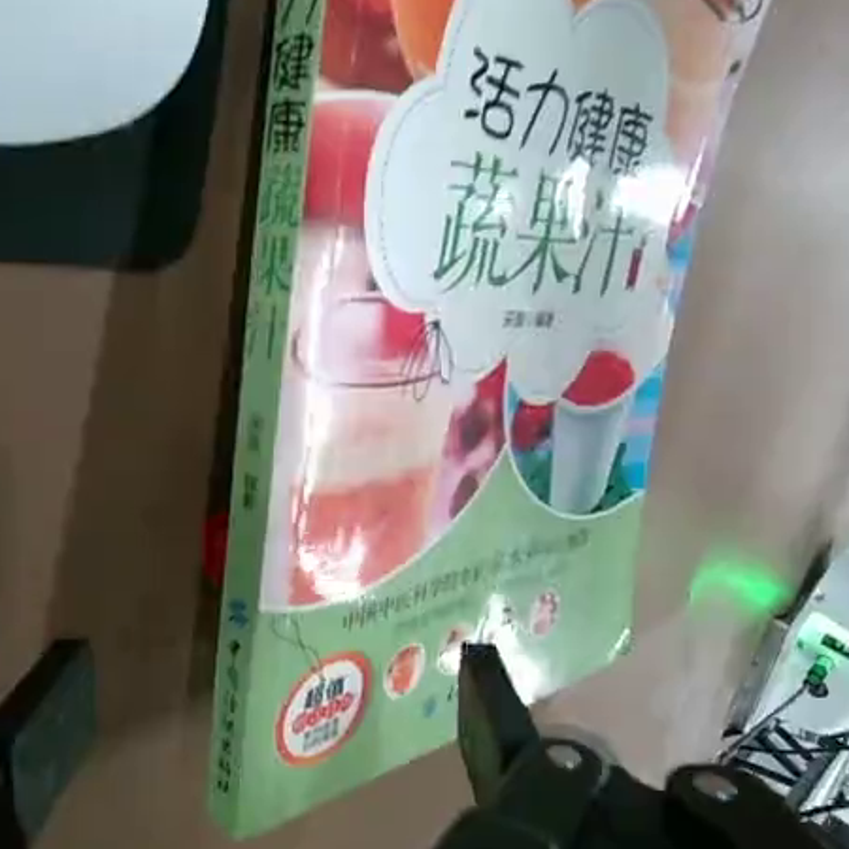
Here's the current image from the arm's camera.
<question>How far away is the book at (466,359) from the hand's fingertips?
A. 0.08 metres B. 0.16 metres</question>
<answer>A</answer>
